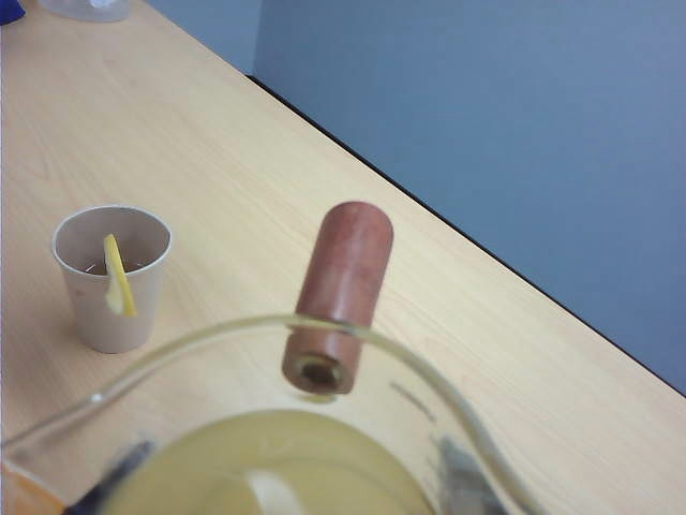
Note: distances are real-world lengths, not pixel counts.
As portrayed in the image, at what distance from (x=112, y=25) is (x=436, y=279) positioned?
722 mm

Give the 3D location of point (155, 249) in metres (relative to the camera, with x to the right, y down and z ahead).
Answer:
(-0.148, -0.005, 0.374)

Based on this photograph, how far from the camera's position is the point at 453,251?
606mm

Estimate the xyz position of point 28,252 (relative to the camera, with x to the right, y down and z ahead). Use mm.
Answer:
(-279, -3, 425)

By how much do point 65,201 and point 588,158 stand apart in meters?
1.47

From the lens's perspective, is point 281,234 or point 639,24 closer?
point 281,234

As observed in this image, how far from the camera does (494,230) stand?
1.83 meters

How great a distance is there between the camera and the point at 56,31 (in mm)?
769

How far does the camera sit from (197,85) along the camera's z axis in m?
0.76

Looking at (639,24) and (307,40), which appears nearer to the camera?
(639,24)

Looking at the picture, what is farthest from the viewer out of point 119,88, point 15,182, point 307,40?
point 307,40

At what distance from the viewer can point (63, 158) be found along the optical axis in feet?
1.76

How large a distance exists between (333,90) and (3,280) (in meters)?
1.89

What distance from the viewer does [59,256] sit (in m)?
0.32

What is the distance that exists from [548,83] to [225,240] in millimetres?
1353

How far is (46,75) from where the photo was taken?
658mm

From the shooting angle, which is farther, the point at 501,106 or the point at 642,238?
the point at 501,106

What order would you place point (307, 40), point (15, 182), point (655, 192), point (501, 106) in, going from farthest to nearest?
point (307, 40), point (501, 106), point (655, 192), point (15, 182)

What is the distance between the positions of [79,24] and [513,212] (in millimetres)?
1416

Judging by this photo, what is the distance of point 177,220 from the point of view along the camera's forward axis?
51.0 centimetres

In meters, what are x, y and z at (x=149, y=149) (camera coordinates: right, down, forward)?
(-0.242, -0.129, 0.594)

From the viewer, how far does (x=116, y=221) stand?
36.4 centimetres

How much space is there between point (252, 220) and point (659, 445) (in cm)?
46.3
